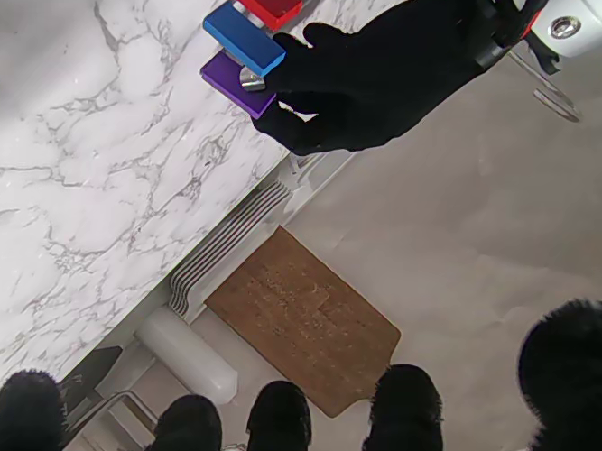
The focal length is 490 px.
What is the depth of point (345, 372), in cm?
74.0
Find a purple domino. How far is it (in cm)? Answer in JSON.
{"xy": [219, 70], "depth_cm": 29.2}
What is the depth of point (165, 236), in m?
0.50
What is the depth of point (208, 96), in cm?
33.3
